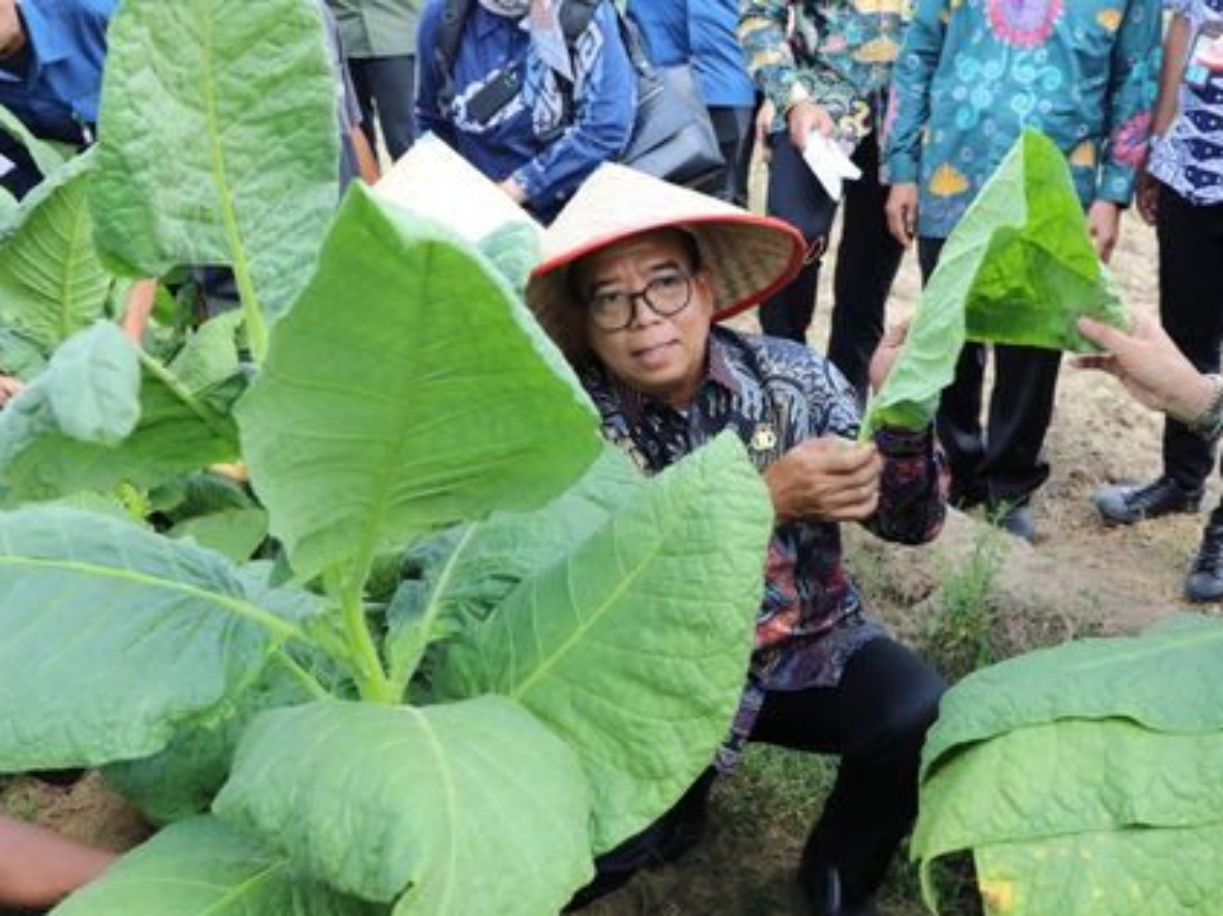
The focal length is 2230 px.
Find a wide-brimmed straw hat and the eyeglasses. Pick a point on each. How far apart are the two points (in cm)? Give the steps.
Wide-brimmed straw hat: at (650, 210), depth: about 282.8 cm
Eyeglasses: at (650, 294), depth: about 289.6 cm
Gap across the image: about 10.0 cm
Depth gap = 289.6 - 282.8 = 6.8 cm
Distance = sqrt(gap across the image^2 + depth gap^2) = sqrt(10.0^2 + 6.8^2) = 12.1 cm
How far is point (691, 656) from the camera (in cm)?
211.0
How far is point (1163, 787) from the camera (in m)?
2.301
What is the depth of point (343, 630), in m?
2.166
